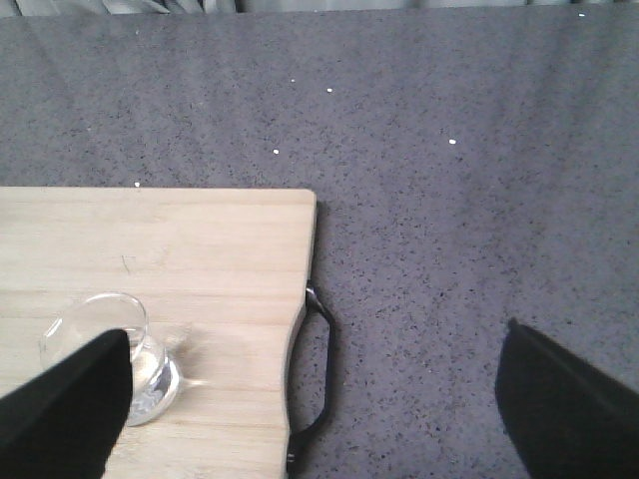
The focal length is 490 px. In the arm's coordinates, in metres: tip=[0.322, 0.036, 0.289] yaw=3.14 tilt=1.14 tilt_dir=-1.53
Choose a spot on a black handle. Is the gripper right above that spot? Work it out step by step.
Black handle: pixel (298, 439)
Going straight down, the gripper lands: below the picture
Gap right in the picture ~ -0.030 m
Gap up in the picture ~ 0.042 m
Picture right, in the arm's axes = (cos(yaw), sin(yaw)) = (cos(3.14), sin(3.14)) = (-1.000, 0.002)
Picture up, in the arm's axes = (-sin(yaw), cos(yaw)) = (-0.002, -1.000)
Move = gap right * picture right + gap up * picture up = -0.030 * (-1.000, 0.002) + 0.042 * (-0.002, -1.000) = (0.030, -0.042) m
New position = tip + move = (0.322, 0.036) + (0.030, -0.042) = (0.352, -0.006) m
Length of the move = sqrt(0.030**2 + (-0.042)**2) = 0.052 m
Lined up (within 0.02 m)? 0.052 >= 0.02, so no
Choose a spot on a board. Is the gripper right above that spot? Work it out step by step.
Board: pixel (214, 261)
Going straight down, the gripper lands: below the picture
Gap right in the picture ~ -0.086 m
Gap up in the picture ~ 0.158 m
Picture right, in the arm's axes = (cos(yaw), sin(yaw)) = (cos(3.14), sin(3.14)) = (-1.000, 0.002)
Picture up, in the arm's axes = (-sin(yaw), cos(yaw)) = (-0.002, -1.000)
Move = gap right * picture right + gap up * picture up = -0.086 * (-1.000, 0.002) + 0.158 * (-0.002, -1.000) = (0.086, -0.158) m
New position = tip + move = (0.322, 0.036) + (0.086, -0.158) = (0.408, -0.122) m
Length of the move = sqrt(0.086**2 + (-0.158)**2) = 0.180 m
Lined up (within 0.02 m)? 0.180 >= 0.02, so no
